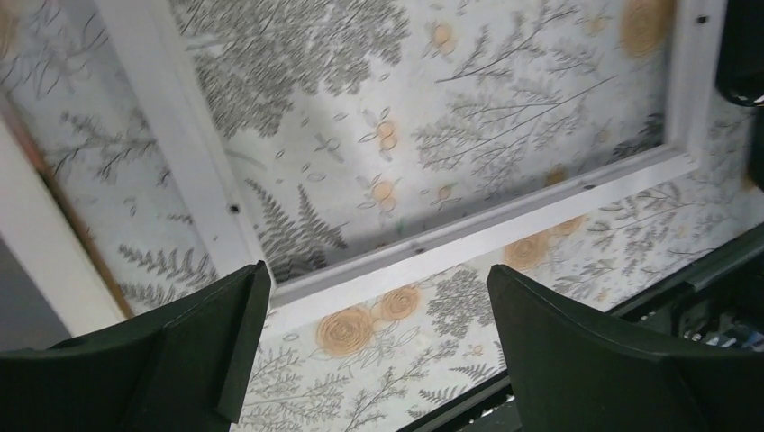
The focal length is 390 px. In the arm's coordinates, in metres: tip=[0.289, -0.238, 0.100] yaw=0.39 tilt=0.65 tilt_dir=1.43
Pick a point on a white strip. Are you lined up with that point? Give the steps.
White strip: pixel (40, 240)
Where the gripper would land if it went straight down: (326, 207)
Error right in the picture ~ -0.137 m
Error up in the picture ~ -0.002 m
Picture right, in the arm's axes = (cos(yaw), sin(yaw)) = (cos(0.39), sin(0.39)) = (0.925, 0.380)
Picture up, in the arm's axes = (-sin(yaw), cos(yaw)) = (-0.380, 0.925)
Move = error right * picture right + error up * picture up = -0.137 * (0.925, 0.380) + (-0.002) * (-0.380, 0.925) = (-0.126, -0.054) m
Target = tip + move = (0.289, -0.238) + (-0.126, -0.054) = (0.163, -0.292) m
Length of the move = sqrt((-0.126)**2 + (-0.054)**2) = 0.137 m
Lined up (within 0.02 m)? 0.137 >= 0.02, so no
